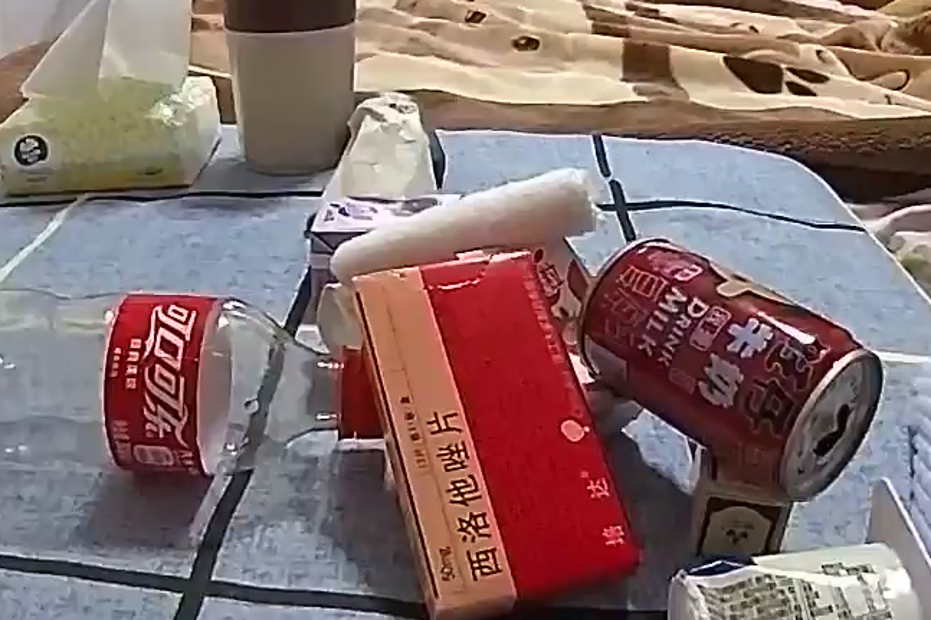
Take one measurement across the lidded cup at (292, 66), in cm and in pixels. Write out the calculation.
True span ≈ 7.7 cm
Opposite edges: (229, 66), (353, 66)
Apparent span = 353 - 229 = 124 px
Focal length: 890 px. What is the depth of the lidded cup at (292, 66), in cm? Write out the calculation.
Depth = focal length * true span / apparent span = 890 * 7.7 / 124 = 55.3 cm
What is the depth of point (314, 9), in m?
0.495
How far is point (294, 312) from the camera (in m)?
0.387
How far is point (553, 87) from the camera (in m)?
0.901
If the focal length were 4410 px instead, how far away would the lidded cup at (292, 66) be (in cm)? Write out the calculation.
Depth = focal length * true span / apparent span = 4410 * 7.7 / 124 = 273.8 cm
